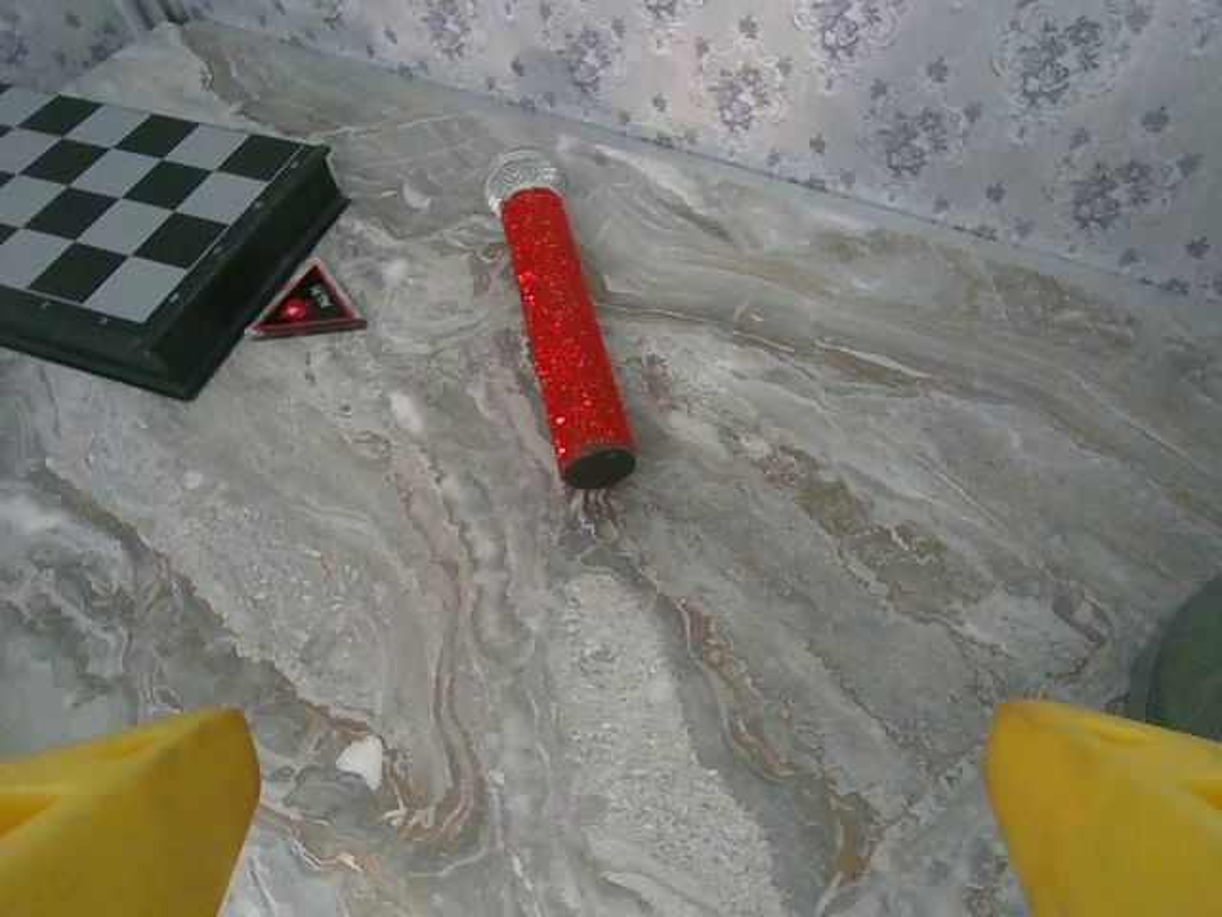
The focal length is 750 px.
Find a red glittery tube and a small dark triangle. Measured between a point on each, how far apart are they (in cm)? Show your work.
Red glittery tube: at (564, 325), depth ≈ 38.5 cm
Small dark triangle: at (306, 302), depth ≈ 44.1 cm
Offset in the image plane ≈ 15.9 cm
Depth offset = 44.1 − 38.5 = 5.6 cm
Straight-line distance = √(offset in the image plane² + depth offset²) = √(15.9² + 5.6²) = 16.9 cm
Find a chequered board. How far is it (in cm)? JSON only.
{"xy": [134, 230], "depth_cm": 42.9}
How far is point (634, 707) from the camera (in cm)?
31.8
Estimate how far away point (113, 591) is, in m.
0.353
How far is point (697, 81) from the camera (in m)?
0.498
